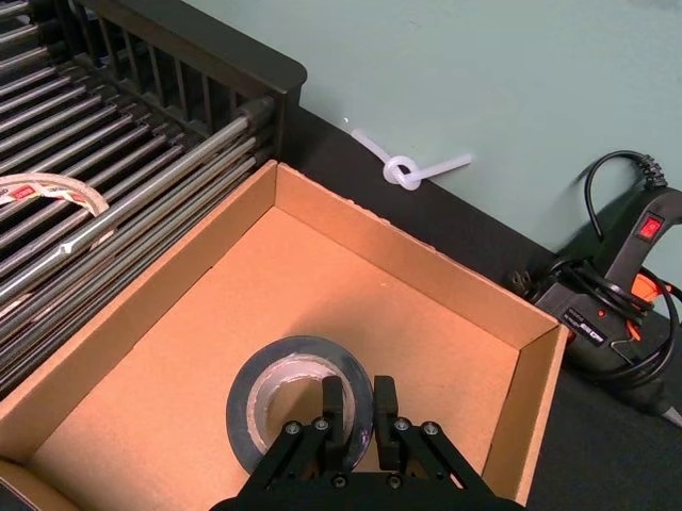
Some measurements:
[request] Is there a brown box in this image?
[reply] Yes
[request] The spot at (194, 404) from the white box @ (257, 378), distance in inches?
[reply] Not in frame
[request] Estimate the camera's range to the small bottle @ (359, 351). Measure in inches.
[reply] Not in the image
